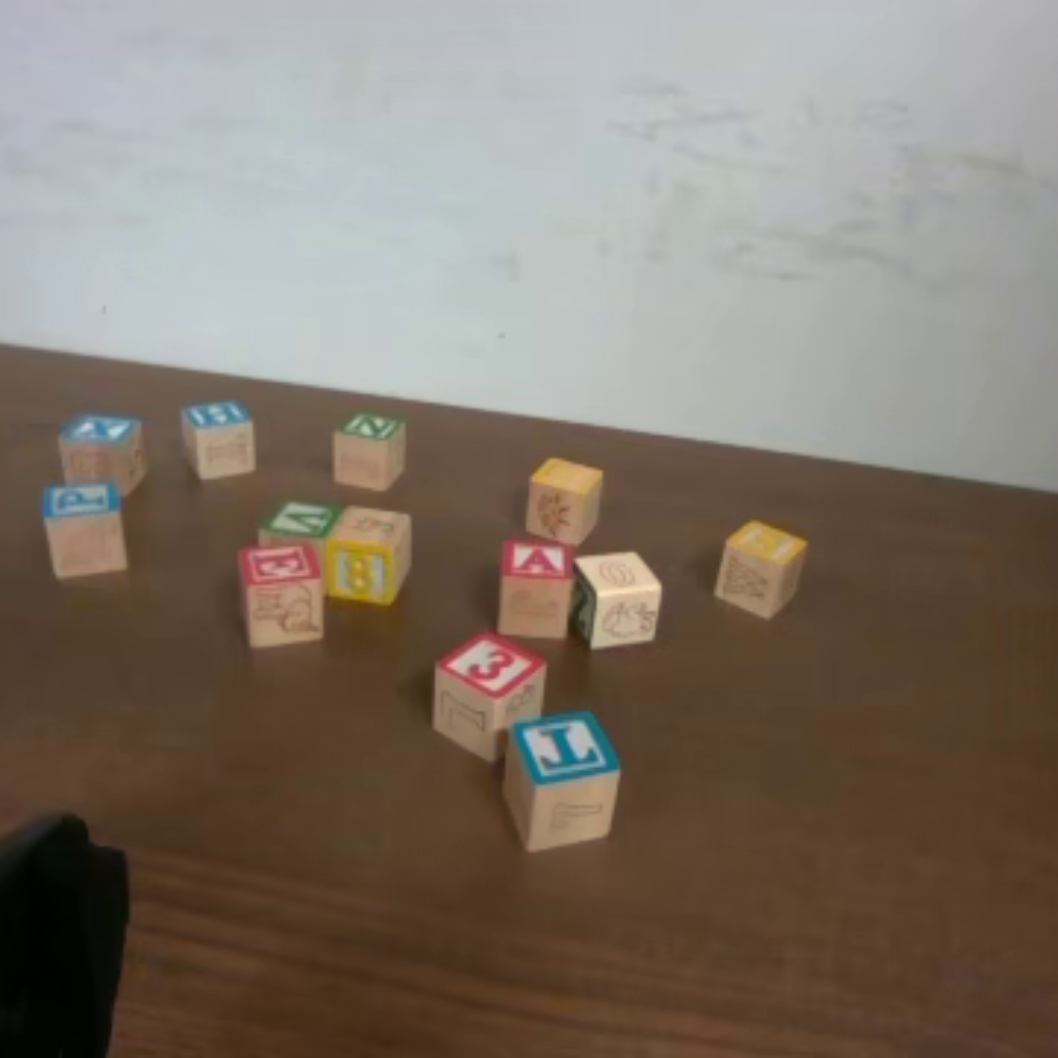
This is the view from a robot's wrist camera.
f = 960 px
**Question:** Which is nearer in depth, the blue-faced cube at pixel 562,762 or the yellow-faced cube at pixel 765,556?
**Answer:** The nearer one is the blue-faced cube.

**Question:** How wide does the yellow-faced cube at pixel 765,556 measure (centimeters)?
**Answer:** I'd say 3.8cm.

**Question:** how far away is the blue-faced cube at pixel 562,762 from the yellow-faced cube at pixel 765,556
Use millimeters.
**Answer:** Around 175mm, point to point.

